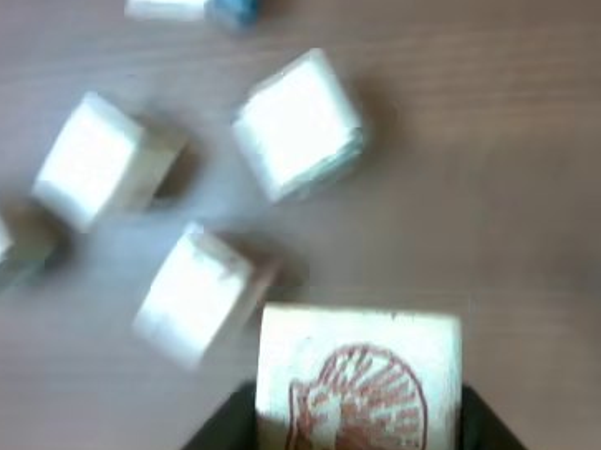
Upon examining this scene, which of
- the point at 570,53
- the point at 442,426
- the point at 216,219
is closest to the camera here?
the point at 442,426

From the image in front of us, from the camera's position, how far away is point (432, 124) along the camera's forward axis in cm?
19.0

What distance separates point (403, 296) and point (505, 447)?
0.131 metres

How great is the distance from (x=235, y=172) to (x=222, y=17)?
0.191ft

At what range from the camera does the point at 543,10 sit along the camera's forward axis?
0.577 ft

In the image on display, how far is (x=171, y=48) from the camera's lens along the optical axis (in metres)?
0.221

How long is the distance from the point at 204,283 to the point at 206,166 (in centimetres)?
5.3

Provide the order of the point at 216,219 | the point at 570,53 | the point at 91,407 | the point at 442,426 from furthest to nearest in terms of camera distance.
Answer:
1. the point at 91,407
2. the point at 216,219
3. the point at 570,53
4. the point at 442,426

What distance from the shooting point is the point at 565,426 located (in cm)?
18.2

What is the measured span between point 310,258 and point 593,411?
0.378 ft

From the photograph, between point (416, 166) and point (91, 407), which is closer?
point (416, 166)

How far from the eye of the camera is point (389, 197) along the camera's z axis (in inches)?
7.75

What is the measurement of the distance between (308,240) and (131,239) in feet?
0.253

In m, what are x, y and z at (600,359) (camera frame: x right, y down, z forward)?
(0.104, 0.047, 0.177)

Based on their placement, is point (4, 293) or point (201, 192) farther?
point (4, 293)

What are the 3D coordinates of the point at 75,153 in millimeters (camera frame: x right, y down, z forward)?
(-80, -26, 202)

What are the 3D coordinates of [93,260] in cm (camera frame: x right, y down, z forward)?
(-8.7, 1.5, 23.9)

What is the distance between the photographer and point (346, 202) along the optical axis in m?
0.202

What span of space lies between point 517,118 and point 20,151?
0.685 feet

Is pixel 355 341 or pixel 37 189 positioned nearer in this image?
pixel 355 341

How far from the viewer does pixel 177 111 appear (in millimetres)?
222

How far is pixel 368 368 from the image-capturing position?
8.3 cm

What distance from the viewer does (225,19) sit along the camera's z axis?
0.205 metres
